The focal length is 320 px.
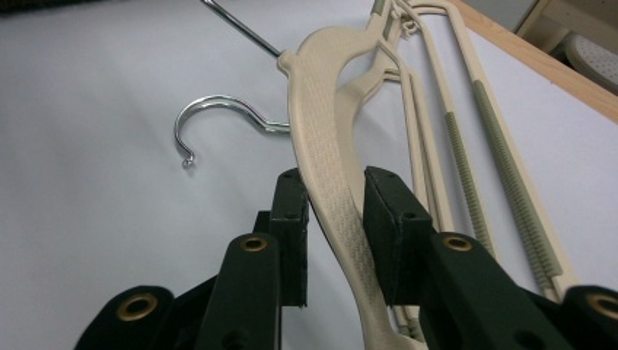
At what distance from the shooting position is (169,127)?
0.181 metres

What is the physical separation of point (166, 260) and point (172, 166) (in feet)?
0.169

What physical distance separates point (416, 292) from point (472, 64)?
24.2 cm

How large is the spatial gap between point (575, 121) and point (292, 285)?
0.272 m

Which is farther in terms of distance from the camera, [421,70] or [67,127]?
[421,70]

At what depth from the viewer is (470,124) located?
0.220 meters

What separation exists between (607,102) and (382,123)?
10.13 inches

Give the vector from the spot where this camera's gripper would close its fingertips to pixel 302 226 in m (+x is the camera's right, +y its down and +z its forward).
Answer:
(-0.010, 0.006, -0.036)

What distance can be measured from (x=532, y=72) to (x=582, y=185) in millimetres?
124

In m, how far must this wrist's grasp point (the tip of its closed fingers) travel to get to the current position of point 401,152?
0.098

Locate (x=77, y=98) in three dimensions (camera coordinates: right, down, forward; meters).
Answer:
(-0.135, -0.045, 0.184)

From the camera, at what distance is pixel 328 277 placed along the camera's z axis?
14.2 centimetres

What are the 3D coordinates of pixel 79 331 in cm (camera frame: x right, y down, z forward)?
(-8.5, 5.8, 11.7)

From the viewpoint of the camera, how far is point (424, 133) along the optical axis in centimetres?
20.4

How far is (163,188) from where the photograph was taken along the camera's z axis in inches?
6.20

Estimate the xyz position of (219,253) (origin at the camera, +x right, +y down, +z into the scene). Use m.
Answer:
(-0.040, 0.035, 0.142)

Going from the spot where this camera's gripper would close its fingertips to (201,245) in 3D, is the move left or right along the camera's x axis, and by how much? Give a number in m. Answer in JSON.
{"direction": "left", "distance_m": 0.057}

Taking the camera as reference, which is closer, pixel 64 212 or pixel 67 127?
pixel 64 212

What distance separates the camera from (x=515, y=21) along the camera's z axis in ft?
3.762

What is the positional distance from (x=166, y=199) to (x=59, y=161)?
6.0 cm

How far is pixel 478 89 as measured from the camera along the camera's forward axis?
23.6 cm

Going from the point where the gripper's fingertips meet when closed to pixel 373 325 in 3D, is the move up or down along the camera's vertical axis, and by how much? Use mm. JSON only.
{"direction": "down", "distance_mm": 32}

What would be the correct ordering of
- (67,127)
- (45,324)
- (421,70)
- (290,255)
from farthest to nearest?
(421,70) → (67,127) → (45,324) → (290,255)

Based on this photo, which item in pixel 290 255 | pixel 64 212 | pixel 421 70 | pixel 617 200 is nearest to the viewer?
pixel 290 255

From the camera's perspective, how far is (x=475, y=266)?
63 mm

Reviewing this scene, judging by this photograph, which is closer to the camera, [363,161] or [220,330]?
[220,330]

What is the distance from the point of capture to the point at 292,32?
25.9 centimetres
